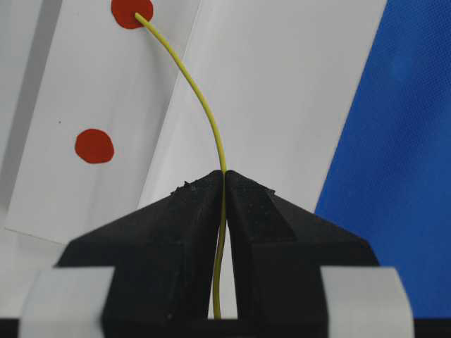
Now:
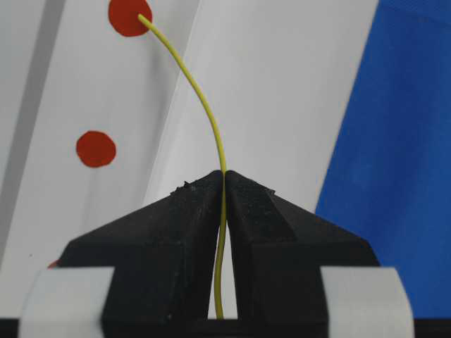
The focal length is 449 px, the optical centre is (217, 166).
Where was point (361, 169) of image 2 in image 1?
[398, 62]
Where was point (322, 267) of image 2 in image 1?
on the gripper
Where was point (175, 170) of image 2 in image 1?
[208, 50]
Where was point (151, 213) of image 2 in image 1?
on the gripper
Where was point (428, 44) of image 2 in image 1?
out of view
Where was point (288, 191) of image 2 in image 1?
[323, 80]
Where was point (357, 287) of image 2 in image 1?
on the gripper
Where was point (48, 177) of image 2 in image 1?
[81, 38]
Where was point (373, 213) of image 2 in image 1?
[408, 110]
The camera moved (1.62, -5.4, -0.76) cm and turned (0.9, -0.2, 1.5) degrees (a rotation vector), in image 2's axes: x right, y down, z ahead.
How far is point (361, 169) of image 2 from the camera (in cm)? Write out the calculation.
In image 1: (398, 62)
Lens distortion: small
With the camera's turn undone = (398, 62) rotated by (-0.9, 0.2, -1.5) degrees = (396, 65)
Disparity in y = 65 - 169 = -104 px
Pixels from centre = 65 - 166 = -101 px
Depth = (focal length × move down - pixels from centre × move ahead) / disparity = (449 × (-5.4) - (-101) × (-0.76)) / (-104) = (-2424.6 - 76.76) / (-104) = -2501.36 / (-104) = 24.1 cm
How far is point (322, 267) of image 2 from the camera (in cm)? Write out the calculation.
In image 1: it moves with the camera, so can't triangulate
Depth ≈ 7.1 cm
